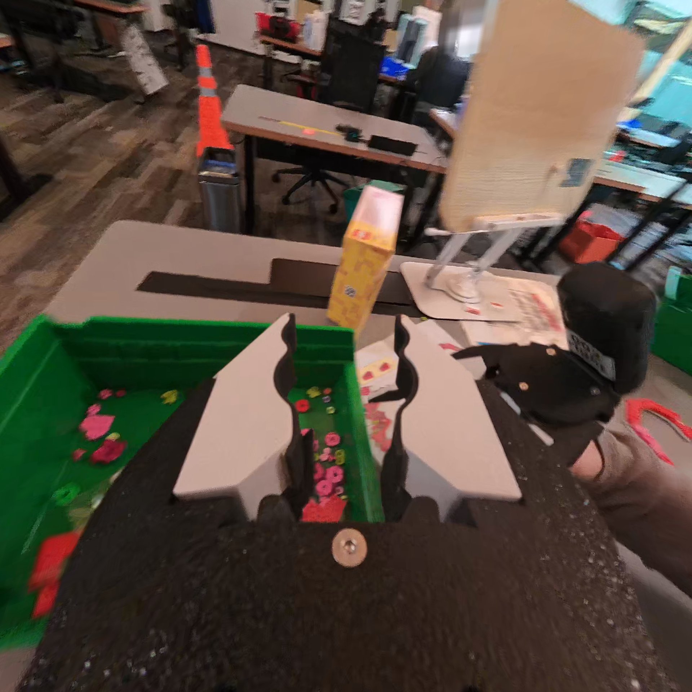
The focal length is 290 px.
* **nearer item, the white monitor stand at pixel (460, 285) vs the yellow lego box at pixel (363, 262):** The yellow lego box
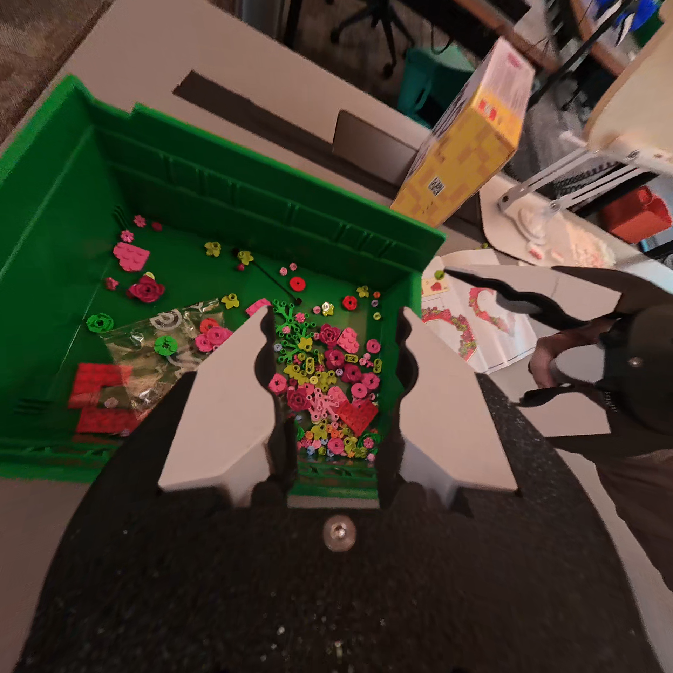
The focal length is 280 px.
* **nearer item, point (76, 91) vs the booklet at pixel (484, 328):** Point (76, 91)
